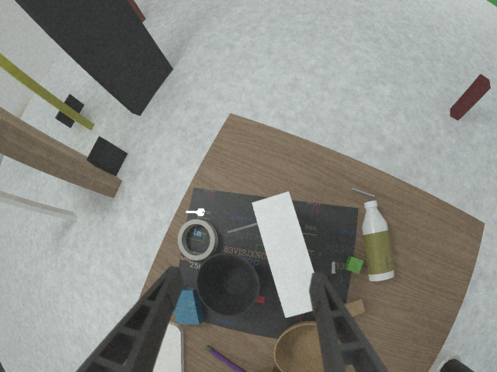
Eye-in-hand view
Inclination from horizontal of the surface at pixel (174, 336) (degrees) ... 0°
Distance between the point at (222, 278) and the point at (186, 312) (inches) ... 4.9 in
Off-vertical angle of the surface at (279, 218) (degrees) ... 90°
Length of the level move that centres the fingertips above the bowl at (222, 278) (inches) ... 5.3 in
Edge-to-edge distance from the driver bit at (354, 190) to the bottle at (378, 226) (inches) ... 0.8 in
